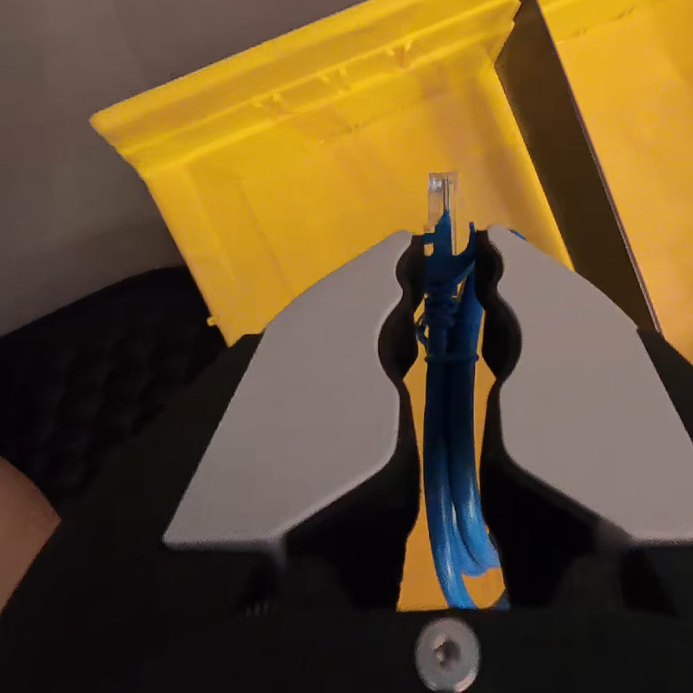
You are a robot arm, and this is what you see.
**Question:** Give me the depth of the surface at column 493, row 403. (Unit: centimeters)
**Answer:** The surface at column 493, row 403 sits about 8 centimeters away.

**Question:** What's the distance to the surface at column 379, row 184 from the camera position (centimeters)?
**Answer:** Approximately 25 centimeters.

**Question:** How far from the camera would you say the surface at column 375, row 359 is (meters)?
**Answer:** 0.09 meters.

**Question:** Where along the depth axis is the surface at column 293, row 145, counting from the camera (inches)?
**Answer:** The depth is 9 inches.

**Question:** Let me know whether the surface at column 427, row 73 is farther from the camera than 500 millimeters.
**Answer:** no

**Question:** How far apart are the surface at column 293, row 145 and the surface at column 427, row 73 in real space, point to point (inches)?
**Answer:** Somewhere around 3 inches.

